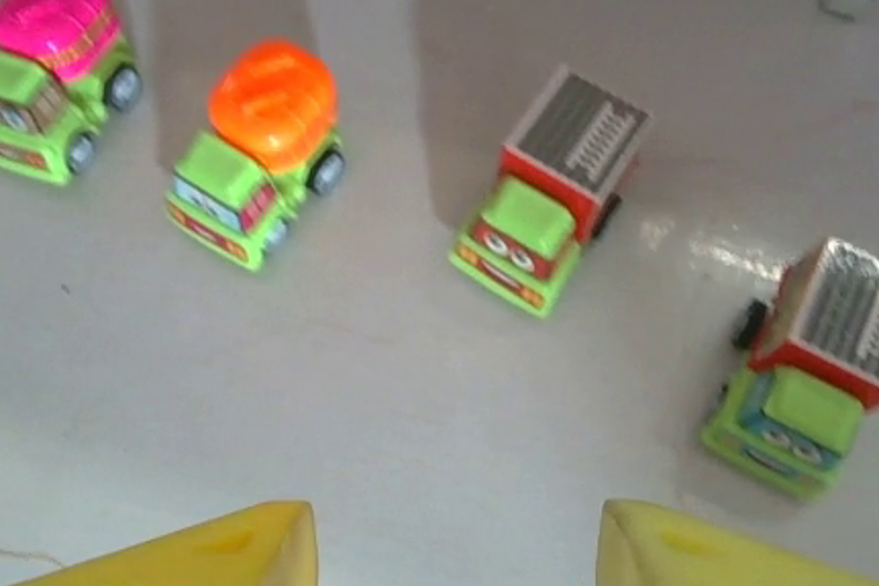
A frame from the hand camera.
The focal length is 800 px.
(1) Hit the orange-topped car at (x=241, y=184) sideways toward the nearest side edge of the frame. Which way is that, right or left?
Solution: left
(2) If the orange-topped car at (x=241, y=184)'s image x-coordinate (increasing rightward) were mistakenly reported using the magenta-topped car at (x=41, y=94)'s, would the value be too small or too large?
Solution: too small
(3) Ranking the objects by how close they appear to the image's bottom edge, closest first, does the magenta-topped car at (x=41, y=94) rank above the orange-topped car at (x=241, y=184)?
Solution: no
